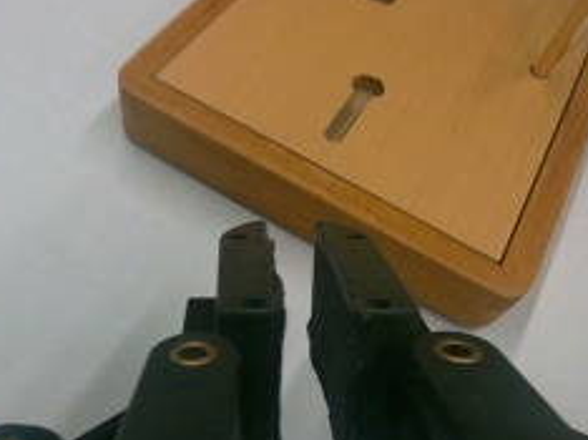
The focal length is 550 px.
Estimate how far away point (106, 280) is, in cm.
14.4
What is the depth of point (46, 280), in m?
0.142
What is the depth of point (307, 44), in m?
0.168
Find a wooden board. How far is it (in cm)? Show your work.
Location: (443, 172)
Endpoints: (167, 158), (579, 158)
Span in the image = 579 - 167 = 412 px
Real span ≈ 12.1 cm
Depth = focal length × real span / span in the image = 550 × 12.1 / 412 = 16.2 cm
